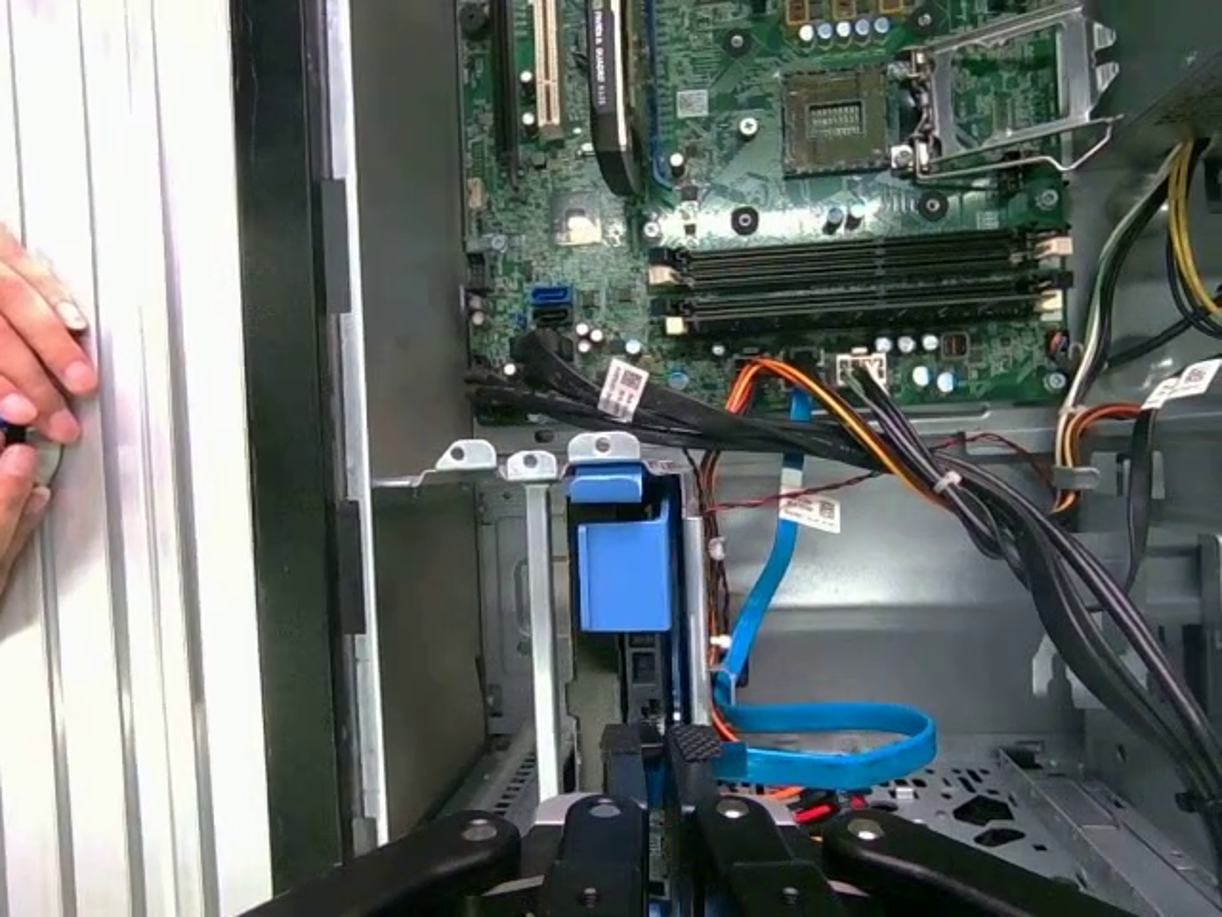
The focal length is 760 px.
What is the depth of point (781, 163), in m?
0.314
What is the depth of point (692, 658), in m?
0.192
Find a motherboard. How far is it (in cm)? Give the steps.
Position in the image: (715, 182)
Edges: (464, 203), (1064, 203)
Span in the image = 1064 - 464 = 600 px
True span ≈ 24.6 cm
Depth = focal length * true span / span in the image = 760 * 24.6 / 600 = 31.2 cm
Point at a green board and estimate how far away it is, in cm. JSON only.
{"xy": [711, 85], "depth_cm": 31.7}
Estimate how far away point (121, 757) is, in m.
0.381
